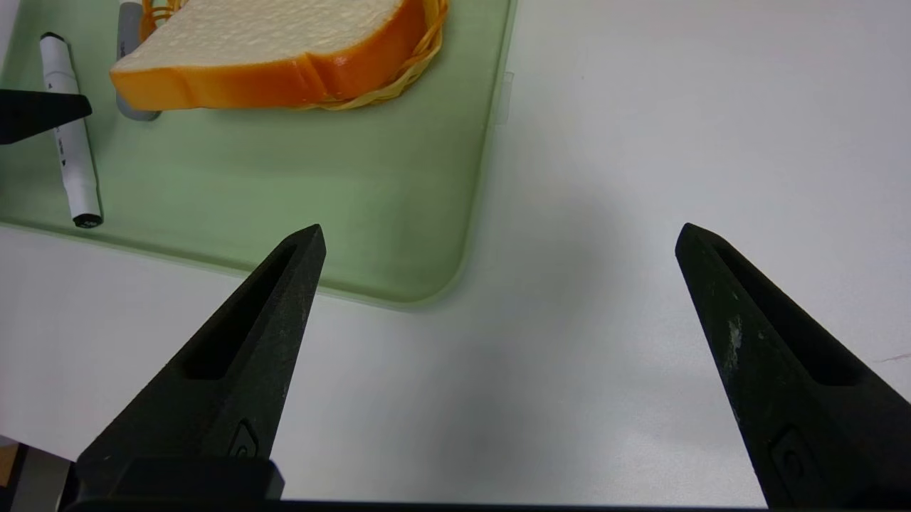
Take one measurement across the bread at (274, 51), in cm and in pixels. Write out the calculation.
Real size ≈ 13.6 cm
Opposite edges: (125, 56), (413, 48)
Size in pixels = √((413 - 125)² + (56 - 48)²) = 288 px
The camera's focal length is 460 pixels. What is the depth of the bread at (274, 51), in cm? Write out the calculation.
Depth = focal length × real size / size in pixels = 460 × 13.6 / 288 = 21.7 cm
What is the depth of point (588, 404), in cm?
22.6
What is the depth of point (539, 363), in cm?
23.4
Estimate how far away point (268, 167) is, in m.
0.287
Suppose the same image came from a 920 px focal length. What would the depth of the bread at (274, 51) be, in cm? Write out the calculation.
Depth = focal length × real size / size in pixels = 920 × 13.6 / 288 = 43.4 cm
